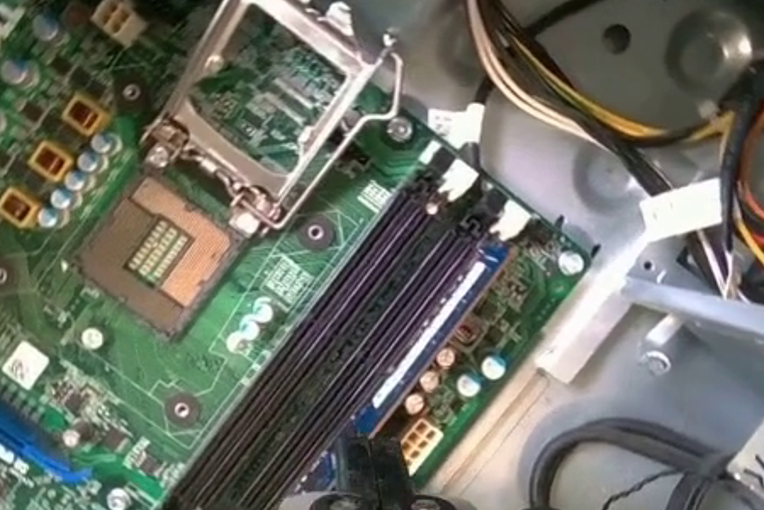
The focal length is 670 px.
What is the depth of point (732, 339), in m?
0.205
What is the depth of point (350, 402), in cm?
22.2
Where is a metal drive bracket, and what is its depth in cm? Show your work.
Pixel: (265, 196)
Endpoints: (219, 179), (334, 19)
Size in the image = √((334 − 219)² + (179 − 19)²) = 197 px
Physical size ≈ 6.0 cm
Depth = focal length × physical size ÷ size in the image = 670 × 6.0 ÷ 197 = 20.4 cm
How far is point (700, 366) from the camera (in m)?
0.242
